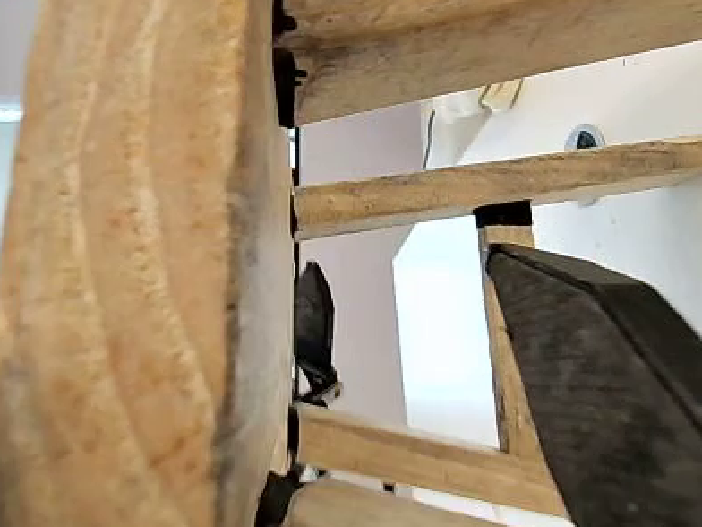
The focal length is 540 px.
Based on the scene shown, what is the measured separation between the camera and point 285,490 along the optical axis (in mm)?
87

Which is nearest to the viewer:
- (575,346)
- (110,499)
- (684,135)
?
(110,499)

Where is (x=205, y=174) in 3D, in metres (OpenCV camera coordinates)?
(-0.016, -0.010, 0.058)

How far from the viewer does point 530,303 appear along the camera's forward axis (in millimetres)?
90

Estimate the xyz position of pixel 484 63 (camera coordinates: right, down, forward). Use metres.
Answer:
(0.022, -0.034, 0.094)

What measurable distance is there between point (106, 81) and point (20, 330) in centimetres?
3.1

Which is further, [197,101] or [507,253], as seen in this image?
[507,253]

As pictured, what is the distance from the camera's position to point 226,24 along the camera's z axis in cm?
6.2

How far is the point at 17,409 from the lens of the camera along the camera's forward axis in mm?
58

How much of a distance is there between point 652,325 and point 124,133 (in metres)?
0.066

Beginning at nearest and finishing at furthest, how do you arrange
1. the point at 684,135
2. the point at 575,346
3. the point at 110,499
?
the point at 110,499 < the point at 575,346 < the point at 684,135

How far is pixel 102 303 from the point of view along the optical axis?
60mm

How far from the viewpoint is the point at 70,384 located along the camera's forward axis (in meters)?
0.059

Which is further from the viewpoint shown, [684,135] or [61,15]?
[684,135]

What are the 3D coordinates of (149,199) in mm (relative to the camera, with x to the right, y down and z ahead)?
(-22, -7, 58)

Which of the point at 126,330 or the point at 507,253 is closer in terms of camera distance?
the point at 126,330

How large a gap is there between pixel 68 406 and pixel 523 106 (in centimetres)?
40.8

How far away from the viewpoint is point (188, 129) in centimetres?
5.9

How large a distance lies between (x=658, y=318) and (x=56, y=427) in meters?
0.072

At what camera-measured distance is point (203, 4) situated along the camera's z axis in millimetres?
62

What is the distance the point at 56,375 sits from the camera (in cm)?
5.9

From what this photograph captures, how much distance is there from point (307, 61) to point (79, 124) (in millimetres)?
36
